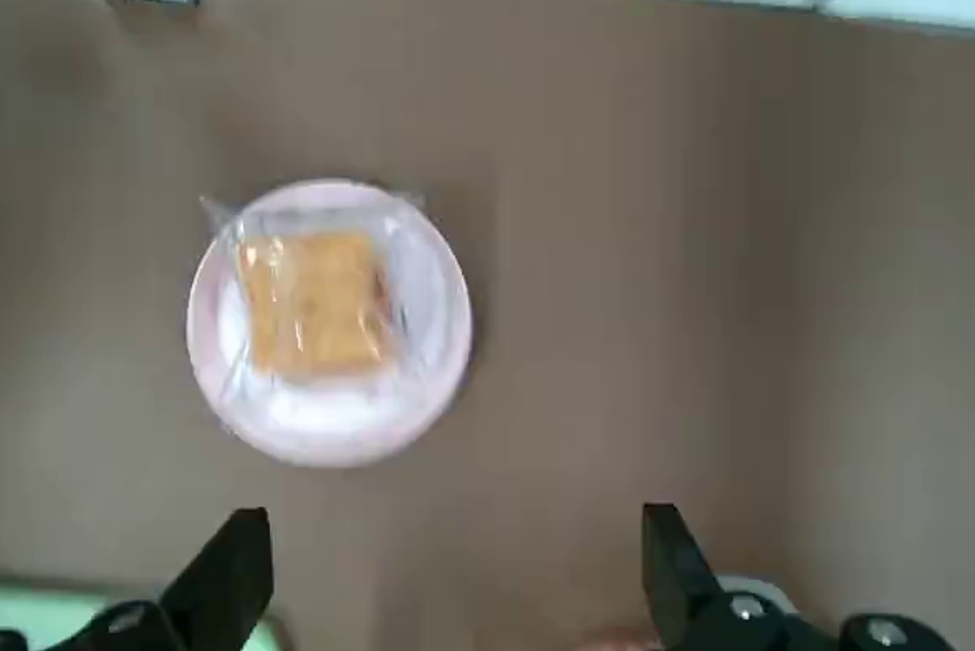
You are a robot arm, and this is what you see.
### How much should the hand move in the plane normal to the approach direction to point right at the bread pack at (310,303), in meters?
left 0.094 meters, up 0.021 meters

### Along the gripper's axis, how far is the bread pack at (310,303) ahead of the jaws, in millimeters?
197 millimeters

